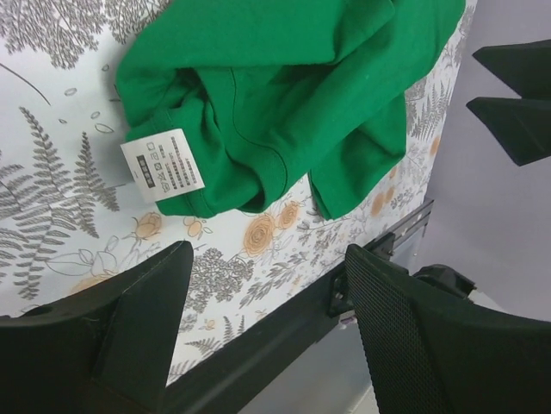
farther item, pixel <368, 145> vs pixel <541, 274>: Pixel <541, 274>
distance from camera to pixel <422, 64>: 30.1 centimetres
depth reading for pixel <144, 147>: 15.7 centimetres
